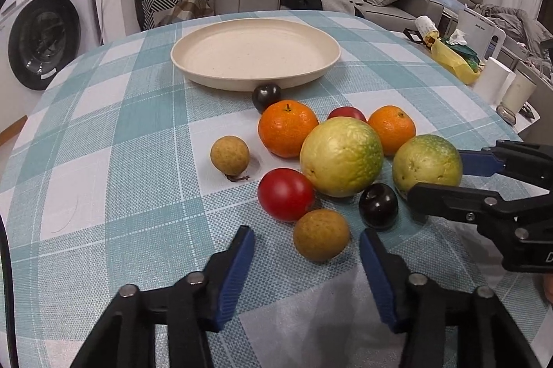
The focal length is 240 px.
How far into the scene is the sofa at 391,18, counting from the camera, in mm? 1277
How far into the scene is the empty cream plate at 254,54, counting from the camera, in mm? 313
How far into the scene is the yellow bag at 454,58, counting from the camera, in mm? 618
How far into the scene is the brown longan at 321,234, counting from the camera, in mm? 127
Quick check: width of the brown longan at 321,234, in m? 0.033
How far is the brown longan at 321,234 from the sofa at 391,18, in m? 1.640
